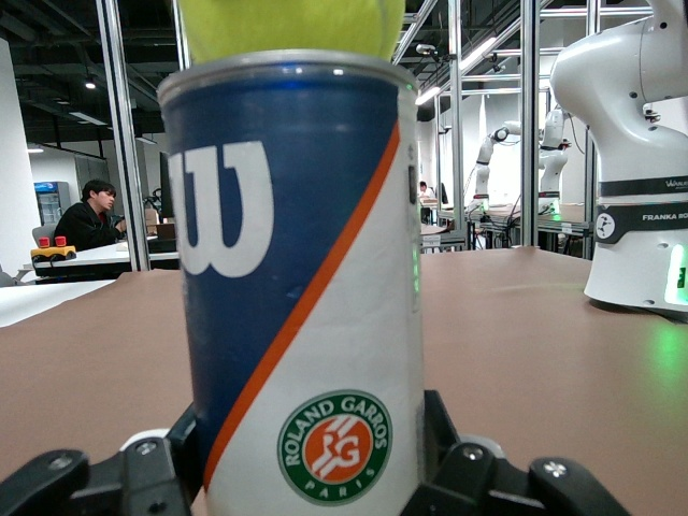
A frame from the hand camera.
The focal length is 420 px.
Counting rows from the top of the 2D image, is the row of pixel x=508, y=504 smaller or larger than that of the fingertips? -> The row number is larger for pixel x=508, y=504.
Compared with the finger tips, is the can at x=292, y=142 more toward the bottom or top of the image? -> The can at x=292, y=142 is closer to the top edge than the finger tips.
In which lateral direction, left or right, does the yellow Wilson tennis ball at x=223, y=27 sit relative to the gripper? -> I'm going with left.
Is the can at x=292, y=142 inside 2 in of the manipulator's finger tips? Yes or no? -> No
